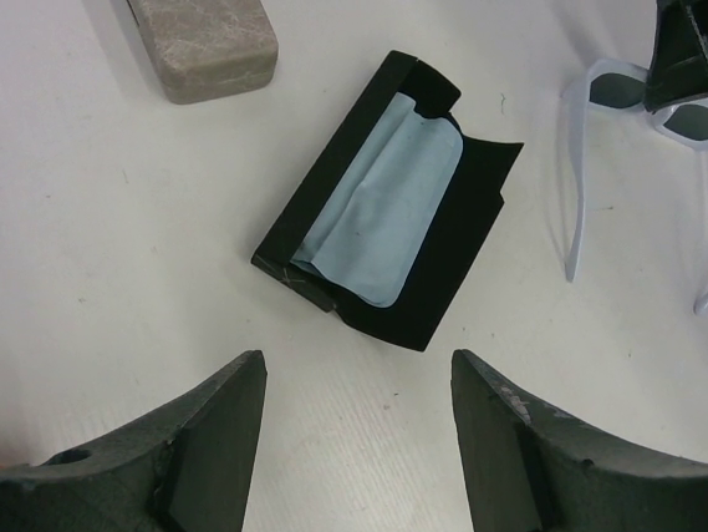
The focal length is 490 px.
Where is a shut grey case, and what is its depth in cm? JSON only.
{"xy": [200, 42], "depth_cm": 25.5}
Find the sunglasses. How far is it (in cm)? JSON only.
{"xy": [576, 175], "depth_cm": 35.4}
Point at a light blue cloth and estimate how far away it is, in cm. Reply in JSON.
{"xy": [381, 206], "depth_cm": 29.3}
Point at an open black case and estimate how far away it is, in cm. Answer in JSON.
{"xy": [456, 262], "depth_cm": 27.7}
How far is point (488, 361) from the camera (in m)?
0.302
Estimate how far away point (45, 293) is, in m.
0.239
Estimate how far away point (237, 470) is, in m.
0.113
